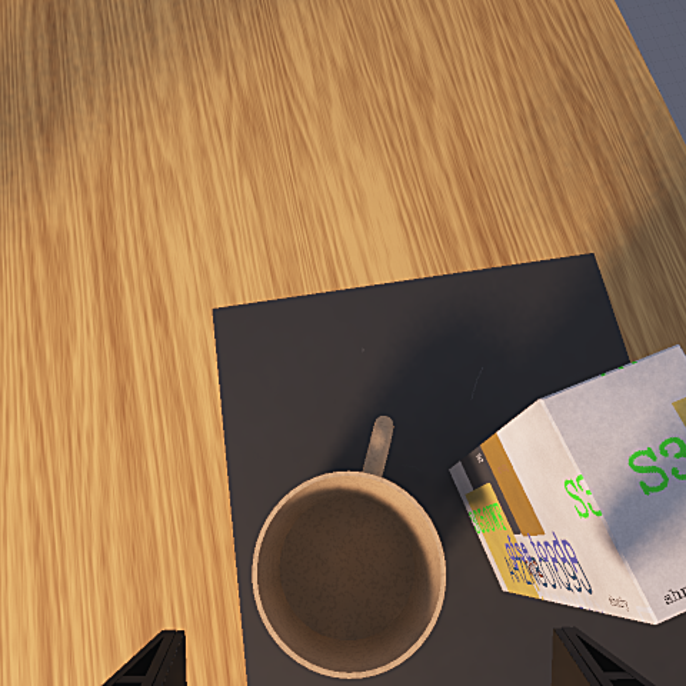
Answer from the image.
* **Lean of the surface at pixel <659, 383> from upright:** 90 deg
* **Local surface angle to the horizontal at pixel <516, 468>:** 90 deg
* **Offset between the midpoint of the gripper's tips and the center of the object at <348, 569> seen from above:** 19 millimeters
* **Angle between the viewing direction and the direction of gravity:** 19 deg
